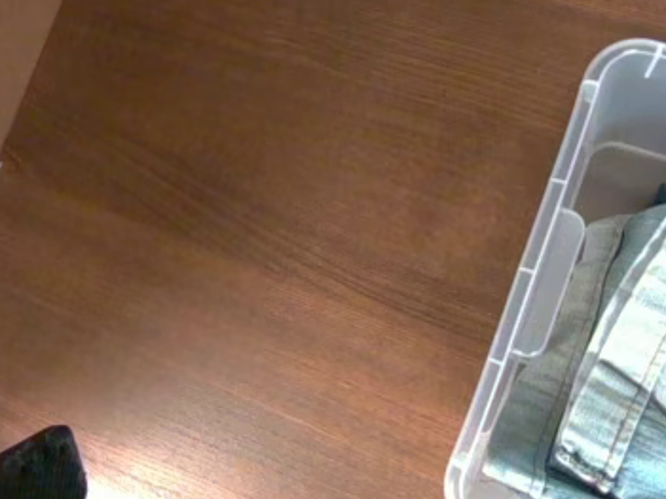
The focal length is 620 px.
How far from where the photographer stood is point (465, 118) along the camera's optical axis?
1.552 feet

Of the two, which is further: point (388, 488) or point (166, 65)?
point (166, 65)

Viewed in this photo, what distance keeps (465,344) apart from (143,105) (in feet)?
1.140

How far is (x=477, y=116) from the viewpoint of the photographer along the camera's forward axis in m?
0.471

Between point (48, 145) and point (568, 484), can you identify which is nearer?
point (568, 484)

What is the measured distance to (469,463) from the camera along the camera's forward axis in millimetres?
326

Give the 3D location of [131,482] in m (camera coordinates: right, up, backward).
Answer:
(-0.161, -0.189, -0.517)

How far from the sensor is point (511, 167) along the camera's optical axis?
458mm

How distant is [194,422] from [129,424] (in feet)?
0.191

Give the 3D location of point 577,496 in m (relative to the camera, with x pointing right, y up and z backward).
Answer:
(0.135, -0.136, -0.328)

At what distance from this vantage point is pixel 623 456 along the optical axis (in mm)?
318

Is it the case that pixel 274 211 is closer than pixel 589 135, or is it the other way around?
pixel 589 135

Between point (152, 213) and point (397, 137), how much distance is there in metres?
0.219

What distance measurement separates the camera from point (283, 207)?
0.508m

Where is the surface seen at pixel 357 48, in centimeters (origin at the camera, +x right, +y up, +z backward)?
(2.1, 16.7, -50.7)

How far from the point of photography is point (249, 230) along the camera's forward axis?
51.4 cm

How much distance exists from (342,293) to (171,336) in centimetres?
14.9

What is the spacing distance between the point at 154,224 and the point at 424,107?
248 mm

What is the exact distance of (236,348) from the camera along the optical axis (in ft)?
1.655

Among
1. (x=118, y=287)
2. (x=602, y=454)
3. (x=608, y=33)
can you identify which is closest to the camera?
(x=602, y=454)

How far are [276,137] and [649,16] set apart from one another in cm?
30.8

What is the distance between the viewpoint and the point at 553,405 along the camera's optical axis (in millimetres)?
358

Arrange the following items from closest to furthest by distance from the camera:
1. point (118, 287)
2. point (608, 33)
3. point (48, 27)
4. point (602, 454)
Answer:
point (602, 454) → point (608, 33) → point (118, 287) → point (48, 27)
